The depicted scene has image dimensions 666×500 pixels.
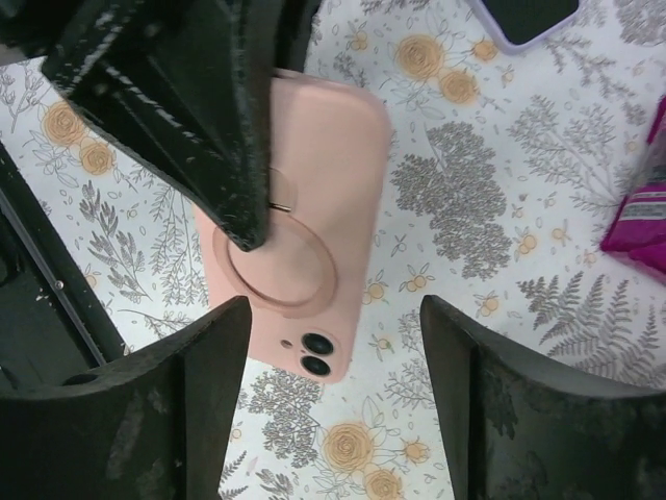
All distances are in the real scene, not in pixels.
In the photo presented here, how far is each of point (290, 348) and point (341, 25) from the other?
281 mm

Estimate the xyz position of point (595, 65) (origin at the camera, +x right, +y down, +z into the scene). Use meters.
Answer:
(0.217, -0.159, 0.338)

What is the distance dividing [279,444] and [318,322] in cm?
19.7

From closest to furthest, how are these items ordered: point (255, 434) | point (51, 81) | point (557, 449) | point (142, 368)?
1. point (557, 449)
2. point (142, 368)
3. point (51, 81)
4. point (255, 434)

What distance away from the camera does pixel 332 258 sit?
158 millimetres

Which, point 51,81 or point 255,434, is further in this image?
point 255,434

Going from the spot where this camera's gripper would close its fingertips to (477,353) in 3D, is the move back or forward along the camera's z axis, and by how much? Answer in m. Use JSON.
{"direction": "back", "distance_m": 0.058}

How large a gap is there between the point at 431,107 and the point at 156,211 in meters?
0.245

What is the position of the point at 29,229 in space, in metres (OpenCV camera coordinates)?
(-0.260, -0.021, 0.341)

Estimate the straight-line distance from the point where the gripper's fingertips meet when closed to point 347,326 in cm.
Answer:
3.3

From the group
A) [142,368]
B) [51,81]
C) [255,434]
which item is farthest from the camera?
[255,434]

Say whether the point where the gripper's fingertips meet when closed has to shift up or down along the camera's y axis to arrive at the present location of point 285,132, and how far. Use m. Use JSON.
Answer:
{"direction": "up", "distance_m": 0.059}

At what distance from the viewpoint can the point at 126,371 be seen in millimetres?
80

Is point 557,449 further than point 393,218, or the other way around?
point 393,218

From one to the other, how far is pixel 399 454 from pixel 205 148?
0.955 ft

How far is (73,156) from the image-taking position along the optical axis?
0.341 m

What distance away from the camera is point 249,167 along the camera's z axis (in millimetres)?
133

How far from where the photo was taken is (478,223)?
334 millimetres

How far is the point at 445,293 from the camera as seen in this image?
332mm

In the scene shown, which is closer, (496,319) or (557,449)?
(557,449)

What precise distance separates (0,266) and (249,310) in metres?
0.304

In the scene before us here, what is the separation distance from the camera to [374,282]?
1.093 ft

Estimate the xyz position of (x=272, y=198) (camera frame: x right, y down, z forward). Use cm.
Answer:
(-2.4, -2.1, 15.1)

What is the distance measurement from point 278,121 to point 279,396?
0.256m

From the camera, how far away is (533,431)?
2.48 inches

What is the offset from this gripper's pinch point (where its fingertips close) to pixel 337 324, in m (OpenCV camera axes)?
(0.002, 0.011, 0.030)

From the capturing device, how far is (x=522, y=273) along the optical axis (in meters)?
0.332
